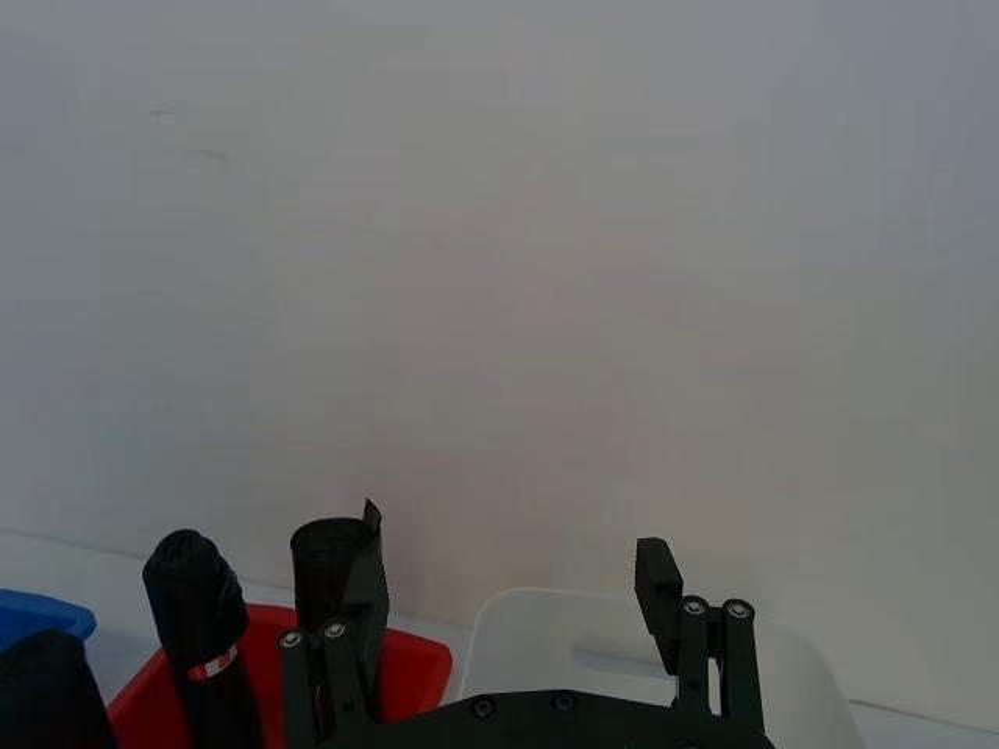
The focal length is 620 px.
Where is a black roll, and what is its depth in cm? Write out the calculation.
Location: (192, 589)
Edges: (165, 653), (242, 632)
Span in pixels = sqrt((242 - 165)^2 + (653 - 632)^2) = 80 px
Real span: about 4.2 cm
Depth = focal length * real span / span in pixels = 620 * 4.2 / 80 = 32.5 cm
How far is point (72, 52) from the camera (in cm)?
38.2
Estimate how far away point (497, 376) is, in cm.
40.7
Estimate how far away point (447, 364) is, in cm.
41.1
